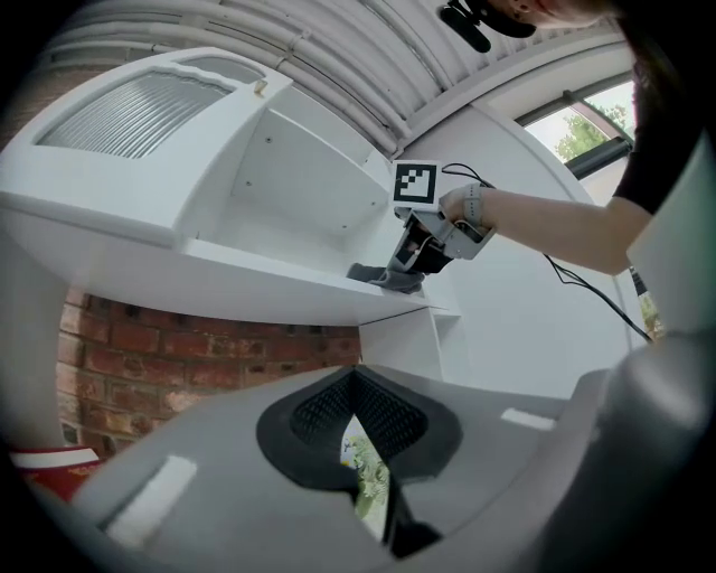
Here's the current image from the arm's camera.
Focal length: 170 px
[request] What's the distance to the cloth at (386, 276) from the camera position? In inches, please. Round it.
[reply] Somewhere near 10 inches.
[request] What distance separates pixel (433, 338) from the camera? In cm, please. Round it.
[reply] It's about 33 centimeters away.
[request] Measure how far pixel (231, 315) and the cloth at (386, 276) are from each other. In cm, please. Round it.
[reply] Close to 27 centimeters.
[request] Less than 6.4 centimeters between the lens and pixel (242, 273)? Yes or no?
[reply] No
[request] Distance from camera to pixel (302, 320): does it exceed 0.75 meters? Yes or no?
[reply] No
